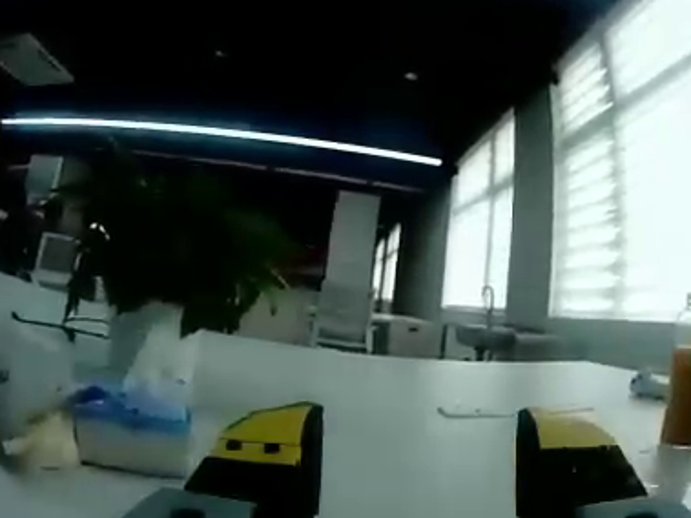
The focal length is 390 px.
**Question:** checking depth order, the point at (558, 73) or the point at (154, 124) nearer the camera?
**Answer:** point at (558, 73)

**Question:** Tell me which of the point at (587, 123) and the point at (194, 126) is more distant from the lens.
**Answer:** point at (194, 126)

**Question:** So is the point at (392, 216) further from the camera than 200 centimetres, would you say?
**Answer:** Yes.

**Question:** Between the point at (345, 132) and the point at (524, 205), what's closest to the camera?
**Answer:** point at (524, 205)

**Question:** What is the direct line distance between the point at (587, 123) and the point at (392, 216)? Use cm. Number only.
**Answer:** 360

